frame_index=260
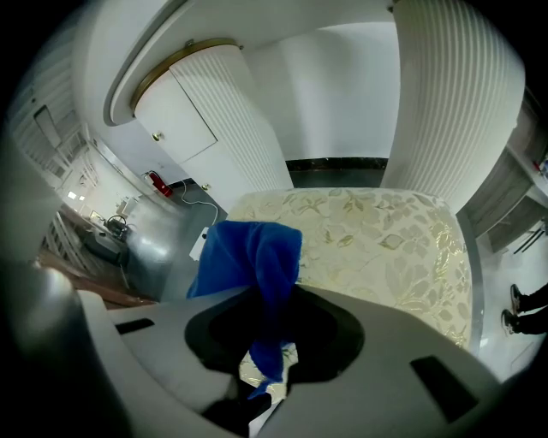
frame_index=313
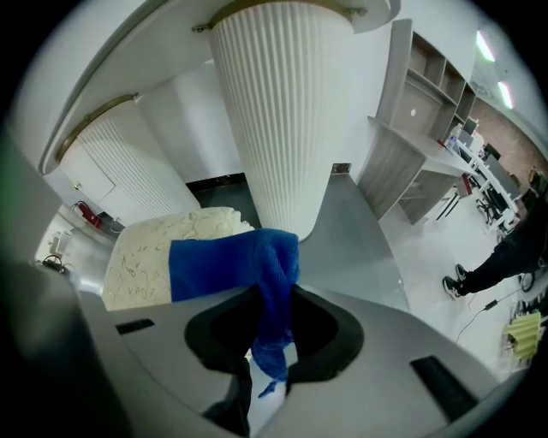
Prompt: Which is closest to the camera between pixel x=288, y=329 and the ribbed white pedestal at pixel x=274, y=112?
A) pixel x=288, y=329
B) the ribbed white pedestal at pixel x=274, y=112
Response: A

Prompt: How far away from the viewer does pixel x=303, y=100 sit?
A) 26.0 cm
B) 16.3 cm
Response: B

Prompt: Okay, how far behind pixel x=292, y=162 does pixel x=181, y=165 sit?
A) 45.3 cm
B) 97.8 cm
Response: A

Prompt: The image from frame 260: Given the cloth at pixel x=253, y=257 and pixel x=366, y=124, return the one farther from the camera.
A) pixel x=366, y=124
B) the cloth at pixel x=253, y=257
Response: A

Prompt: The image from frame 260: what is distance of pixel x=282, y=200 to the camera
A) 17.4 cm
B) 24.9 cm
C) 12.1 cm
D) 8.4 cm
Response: A

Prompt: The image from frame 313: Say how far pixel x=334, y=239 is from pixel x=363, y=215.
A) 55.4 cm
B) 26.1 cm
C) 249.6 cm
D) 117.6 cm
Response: B

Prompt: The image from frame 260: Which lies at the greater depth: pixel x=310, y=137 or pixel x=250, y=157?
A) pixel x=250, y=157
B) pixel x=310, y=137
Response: B

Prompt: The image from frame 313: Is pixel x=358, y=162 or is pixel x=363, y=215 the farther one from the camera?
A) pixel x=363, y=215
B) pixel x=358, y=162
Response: B

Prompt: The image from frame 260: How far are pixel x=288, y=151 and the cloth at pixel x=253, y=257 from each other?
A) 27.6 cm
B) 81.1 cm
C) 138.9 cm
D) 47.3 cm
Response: B

